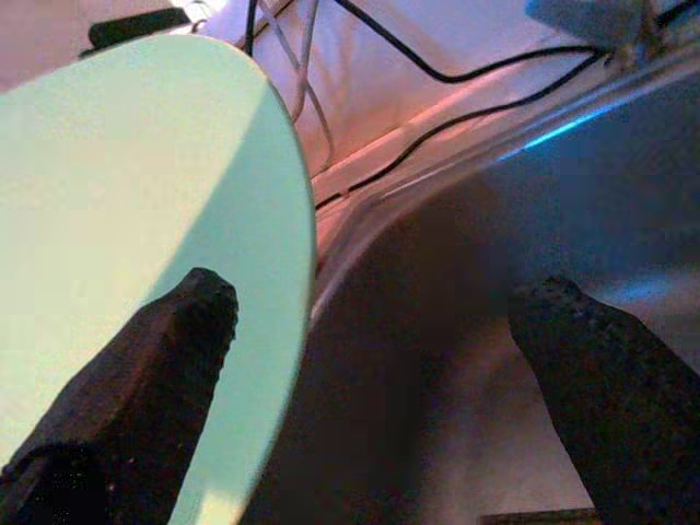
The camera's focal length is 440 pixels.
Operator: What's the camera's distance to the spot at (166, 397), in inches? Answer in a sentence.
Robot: Along the camera's viewing axis, the spot at (166, 397) is 2.6 inches out.
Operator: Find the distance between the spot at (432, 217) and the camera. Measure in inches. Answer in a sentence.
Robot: From the viewpoint of this photo, the spot at (432, 217) is 14.9 inches away.
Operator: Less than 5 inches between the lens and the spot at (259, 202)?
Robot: no
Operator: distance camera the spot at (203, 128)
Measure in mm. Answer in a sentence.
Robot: In this image, the depth of the spot at (203, 128) is roughly 179 millimeters.
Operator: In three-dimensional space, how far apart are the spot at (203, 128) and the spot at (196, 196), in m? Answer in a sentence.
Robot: From the spot at (203, 128) to the spot at (196, 196) it is 0.029 meters.
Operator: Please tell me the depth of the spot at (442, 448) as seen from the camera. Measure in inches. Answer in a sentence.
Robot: From where the picture was taken, the spot at (442, 448) is about 14.1 inches away.
